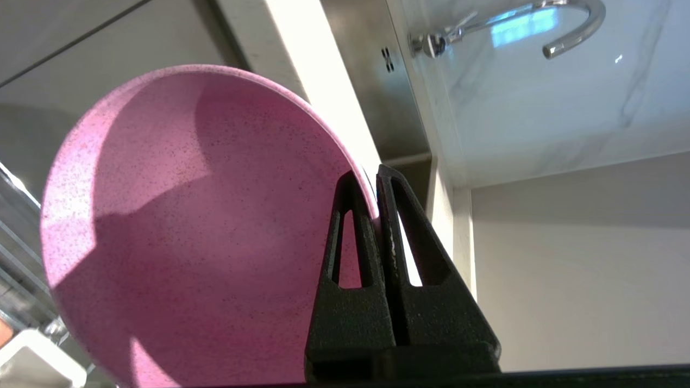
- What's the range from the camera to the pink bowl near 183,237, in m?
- 0.178 metres
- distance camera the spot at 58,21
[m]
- 0.319 metres
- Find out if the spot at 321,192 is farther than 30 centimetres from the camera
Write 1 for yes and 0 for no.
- 0
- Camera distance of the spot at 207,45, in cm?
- 29.9 centimetres
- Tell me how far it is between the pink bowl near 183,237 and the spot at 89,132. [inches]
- 2.4 inches
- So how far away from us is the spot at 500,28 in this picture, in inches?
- 28.6 inches
